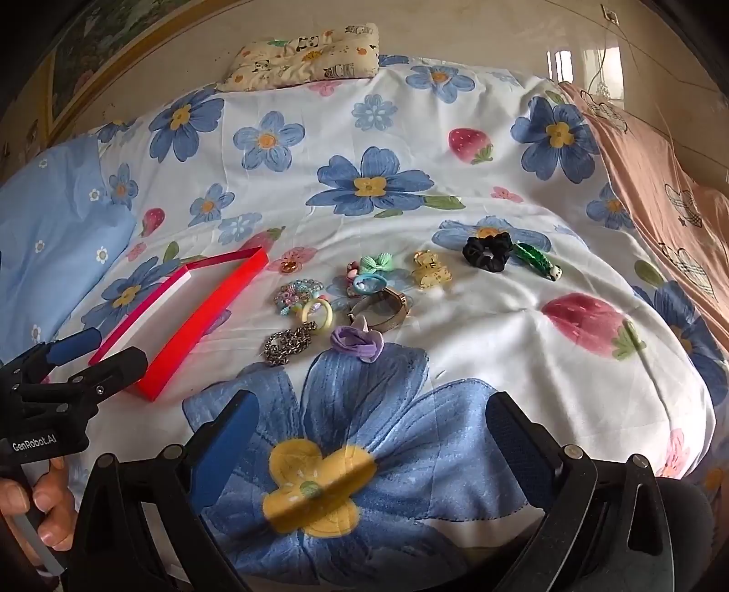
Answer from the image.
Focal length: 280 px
depth to the spot at x=565, y=134 (inches): 19
farther target (the spot at x=223, y=171, the spot at x=597, y=258): spot at x=223, y=171
the spot at x=398, y=285 camera depth (inches): 13
nearest to cam (the spot at x=537, y=516|the spot at x=177, y=239): spot at x=537, y=516
